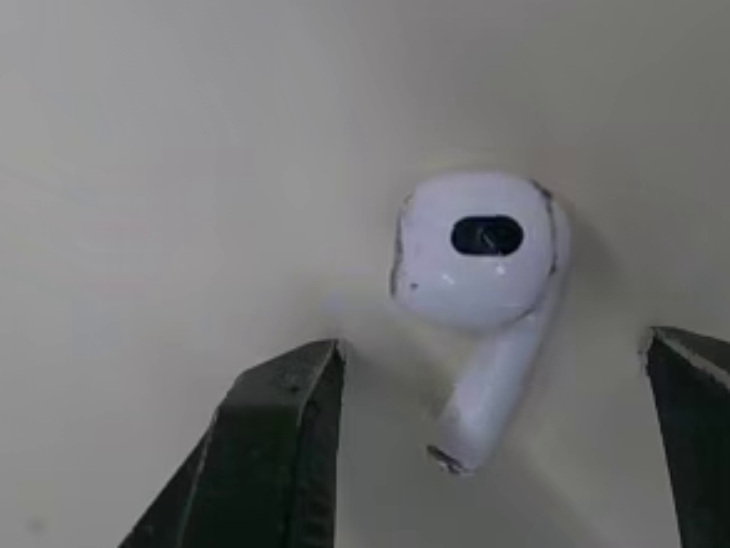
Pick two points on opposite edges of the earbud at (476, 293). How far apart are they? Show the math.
Real size ≈ 3.1 cm
Endpoints: (455, 471), (492, 172)
Apparent size = sqrt((492 - 455)^2 + (471 - 172)^2) = 301 px
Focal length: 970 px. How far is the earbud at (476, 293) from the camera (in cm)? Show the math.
Depth = focal length * real size / apparent size = 970 * 3.1 / 301 = 10.0 cm
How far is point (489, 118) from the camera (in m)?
0.10
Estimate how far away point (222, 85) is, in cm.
9.8
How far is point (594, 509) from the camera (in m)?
0.11
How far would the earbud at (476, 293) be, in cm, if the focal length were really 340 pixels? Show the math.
Depth = focal length * real size / apparent size = 340 * 3.1 / 301 = 3.5 cm
